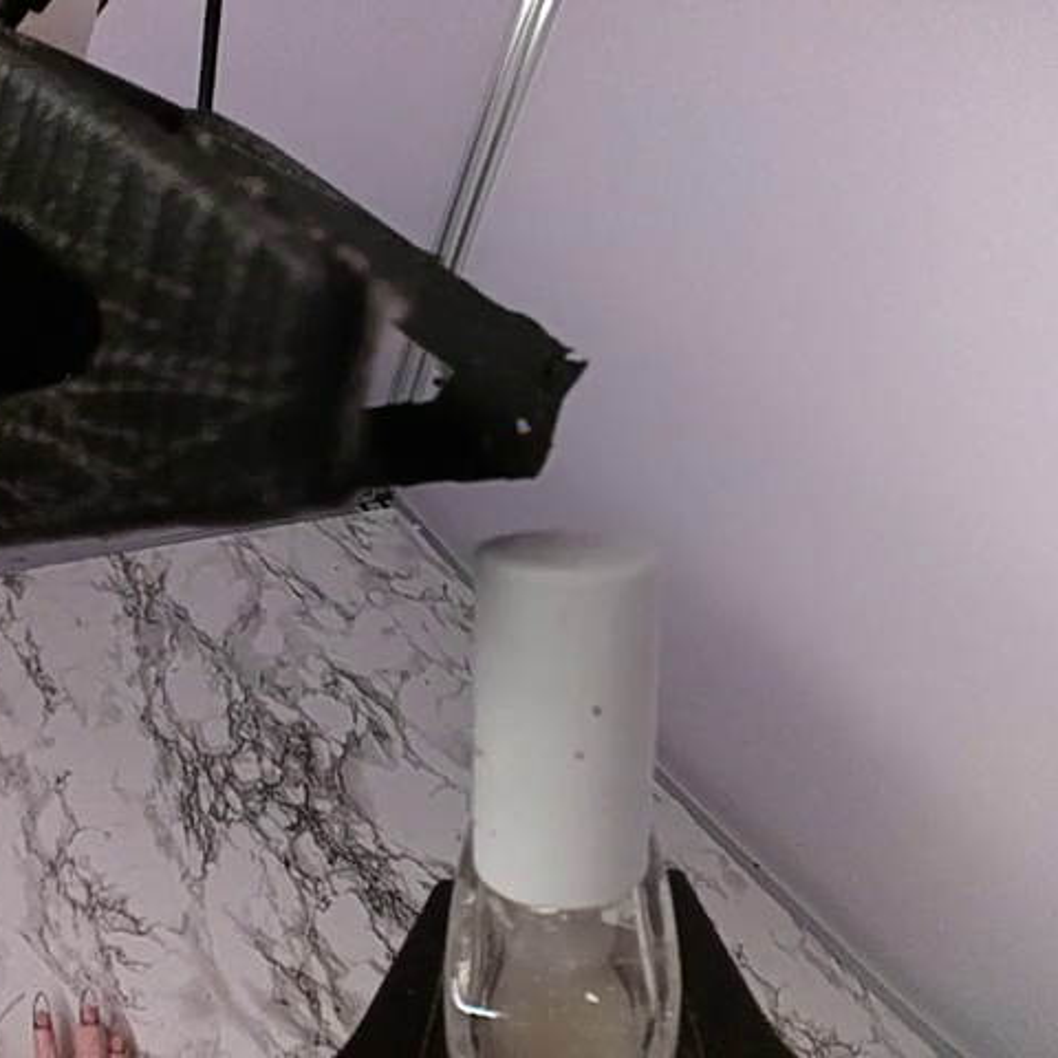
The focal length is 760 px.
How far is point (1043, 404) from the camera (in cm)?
45.7
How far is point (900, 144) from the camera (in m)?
0.50
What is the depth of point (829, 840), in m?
0.61
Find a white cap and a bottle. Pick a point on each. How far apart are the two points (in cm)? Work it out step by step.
White cap: at (569, 605), depth ≈ 5.7 cm
Bottle: at (563, 946), depth ≈ 6.3 cm
Gap across the image ≈ 3.3 cm
Depth gap = 6.3 - 5.7 = 0.6 cm
Distance = √(gap across the image² + depth gap²) = √(3.3² + 0.6²) = 3.4 cm
